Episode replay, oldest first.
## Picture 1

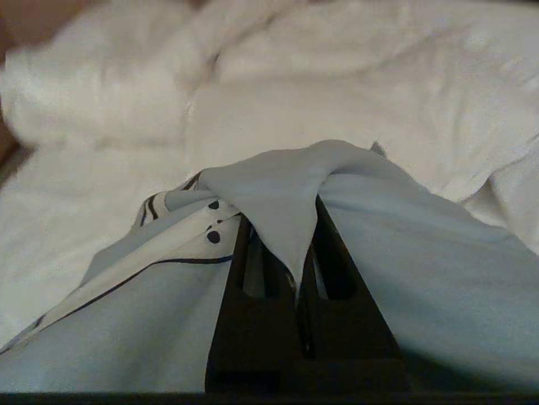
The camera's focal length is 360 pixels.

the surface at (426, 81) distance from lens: 76.8 centimeters
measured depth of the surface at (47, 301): 59.6 centimeters
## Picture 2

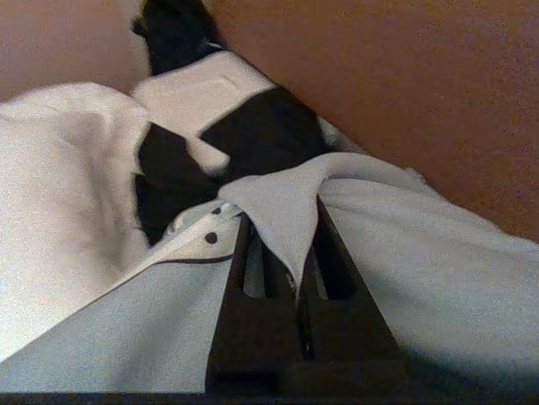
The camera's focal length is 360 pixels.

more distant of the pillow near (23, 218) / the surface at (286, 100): The surface at (286, 100)
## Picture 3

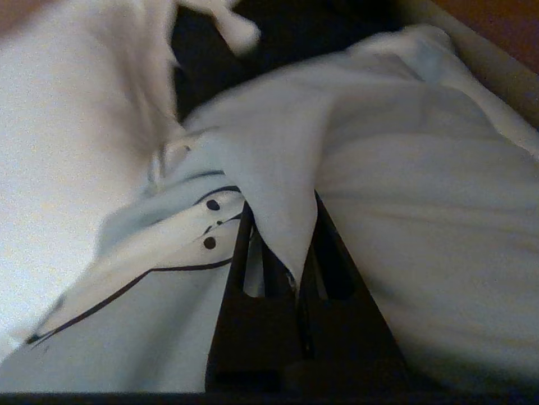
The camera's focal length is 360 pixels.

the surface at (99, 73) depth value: 73.9 centimeters
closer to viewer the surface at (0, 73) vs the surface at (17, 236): The surface at (17, 236)
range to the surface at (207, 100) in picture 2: 109.7 centimeters
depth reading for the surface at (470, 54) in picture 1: 87.3 centimeters
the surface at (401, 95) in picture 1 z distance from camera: 75.8 centimeters
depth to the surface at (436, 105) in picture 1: 73.5 centimeters
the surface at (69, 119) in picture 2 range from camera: 95.6 centimeters
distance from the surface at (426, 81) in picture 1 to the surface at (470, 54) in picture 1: 20.7 centimeters
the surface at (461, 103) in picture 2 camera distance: 46.7 centimeters
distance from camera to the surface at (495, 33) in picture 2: 39.9 centimeters
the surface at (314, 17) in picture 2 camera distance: 73.6 centimeters
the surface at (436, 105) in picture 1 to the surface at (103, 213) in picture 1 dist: 72.0 centimeters
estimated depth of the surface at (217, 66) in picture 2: 125.4 centimeters
